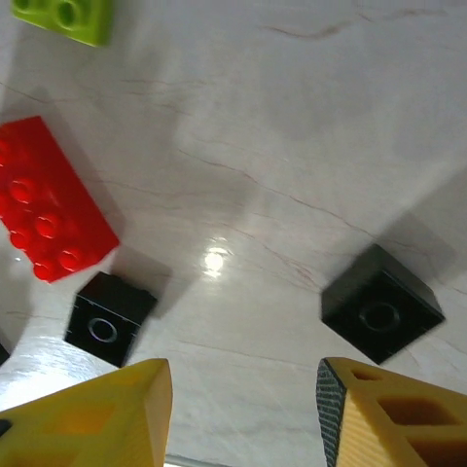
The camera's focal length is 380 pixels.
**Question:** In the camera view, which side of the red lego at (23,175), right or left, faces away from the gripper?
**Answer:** left

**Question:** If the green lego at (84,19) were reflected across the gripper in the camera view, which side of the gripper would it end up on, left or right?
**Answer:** right

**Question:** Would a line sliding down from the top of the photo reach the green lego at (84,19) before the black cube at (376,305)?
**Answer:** yes

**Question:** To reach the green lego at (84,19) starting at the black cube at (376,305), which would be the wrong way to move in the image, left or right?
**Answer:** right

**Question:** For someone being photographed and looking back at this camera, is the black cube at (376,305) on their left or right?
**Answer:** left

